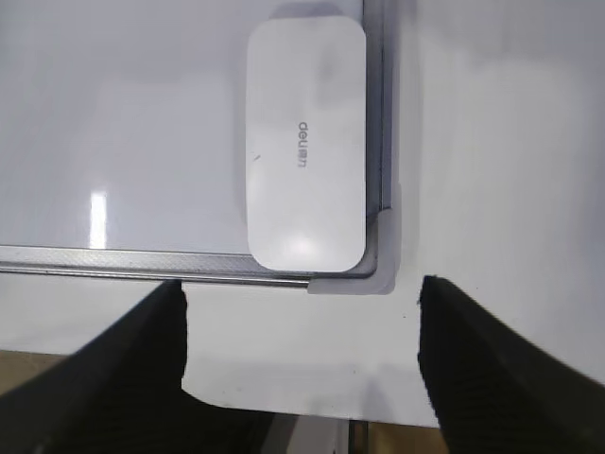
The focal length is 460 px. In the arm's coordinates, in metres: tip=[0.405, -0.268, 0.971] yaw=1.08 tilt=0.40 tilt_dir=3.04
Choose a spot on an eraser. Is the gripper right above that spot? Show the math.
Eraser: at (306, 142)
Spot straight below the gripper: (331, 246)
Offset right in the picture ≈ -0.014 m
Offset up in the picture ≈ 0.053 m
Picture right, in the arm's axes = (cos(yaw), sin(yaw)) = (cos(1.08), sin(1.08)) = (0.471, 0.882)
Picture up, in the arm's axes = (-sin(yaw), cos(yaw)) = (-0.882, 0.471)
Move = offset right · picture right + offset up · picture up = -0.014 · (0.471, 0.882) + 0.053 · (-0.882, 0.471) = (-0.053, 0.013) m
Goal = tip + move = (0.405, -0.268) + (-0.053, 0.013) = (0.352, -0.255) m
Distance to move = √((-0.053)² + 0.013²) = 0.055 m
Lined up (within 0.02 m)? 0.055 ≥ 0.02, so no
